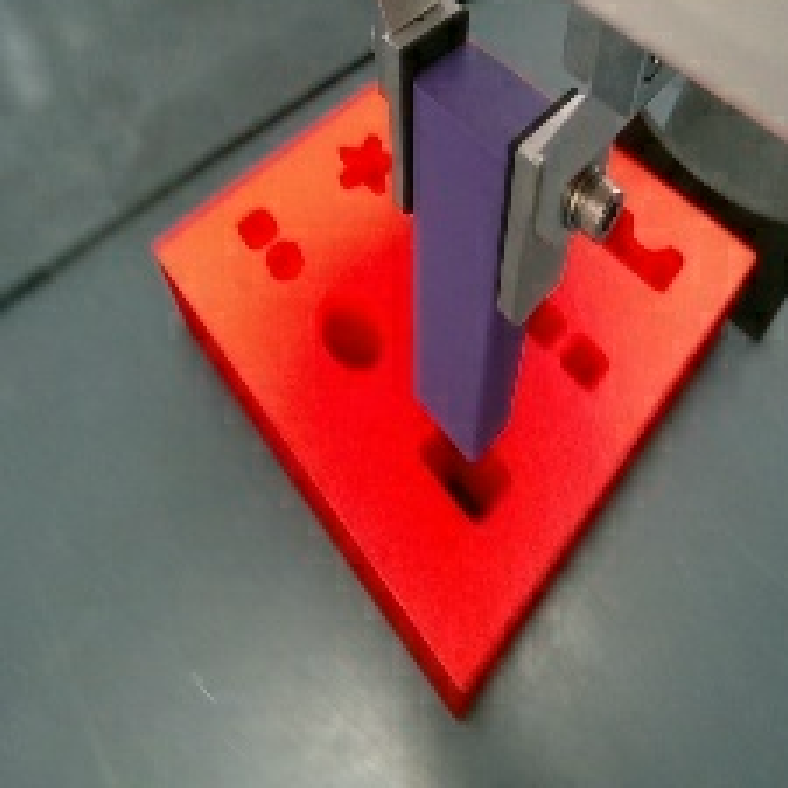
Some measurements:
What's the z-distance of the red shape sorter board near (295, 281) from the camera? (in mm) 281 millimetres
